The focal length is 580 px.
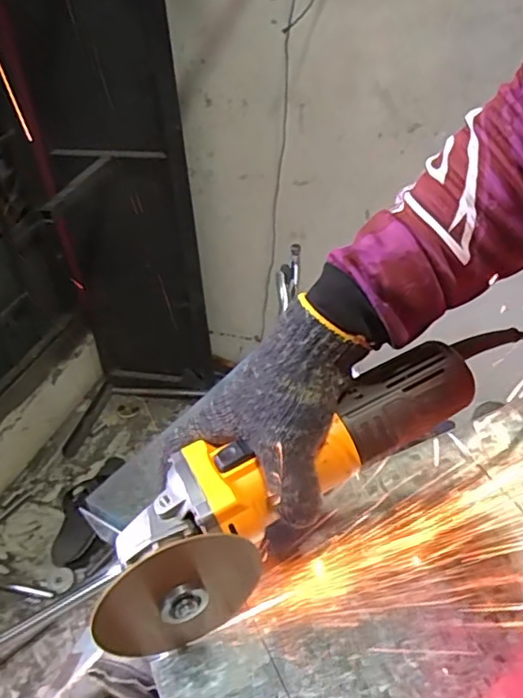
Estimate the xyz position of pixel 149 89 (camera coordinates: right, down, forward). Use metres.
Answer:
(-0.259, -0.600, 1.347)

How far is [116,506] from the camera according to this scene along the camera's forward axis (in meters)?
0.763

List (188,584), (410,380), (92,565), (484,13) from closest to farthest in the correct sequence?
(188,584), (410,380), (484,13), (92,565)

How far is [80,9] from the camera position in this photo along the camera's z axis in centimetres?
115.4

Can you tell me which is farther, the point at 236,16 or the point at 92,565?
the point at 92,565

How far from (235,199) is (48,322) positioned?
0.643 m

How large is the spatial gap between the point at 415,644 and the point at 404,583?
0.043 meters

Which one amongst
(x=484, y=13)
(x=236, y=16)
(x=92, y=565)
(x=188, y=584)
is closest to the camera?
(x=188, y=584)

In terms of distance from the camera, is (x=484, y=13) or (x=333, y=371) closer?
(x=333, y=371)

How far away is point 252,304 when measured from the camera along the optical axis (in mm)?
1688

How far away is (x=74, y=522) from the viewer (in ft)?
4.316

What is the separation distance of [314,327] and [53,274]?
1419 mm

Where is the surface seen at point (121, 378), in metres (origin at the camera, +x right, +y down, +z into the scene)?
(-0.423, 0.088, 1.752)

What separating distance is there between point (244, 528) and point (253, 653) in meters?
0.083

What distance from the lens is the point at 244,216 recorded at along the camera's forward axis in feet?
4.889

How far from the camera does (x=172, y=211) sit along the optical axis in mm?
1331

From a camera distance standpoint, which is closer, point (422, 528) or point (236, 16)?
point (422, 528)

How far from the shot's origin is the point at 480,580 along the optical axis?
0.409 metres

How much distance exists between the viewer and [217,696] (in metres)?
0.352

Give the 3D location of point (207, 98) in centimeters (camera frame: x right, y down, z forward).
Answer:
(-12.0, -56.0, 130.4)

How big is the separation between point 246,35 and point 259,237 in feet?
1.590

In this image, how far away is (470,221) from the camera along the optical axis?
0.346 meters

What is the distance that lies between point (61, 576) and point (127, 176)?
894 mm
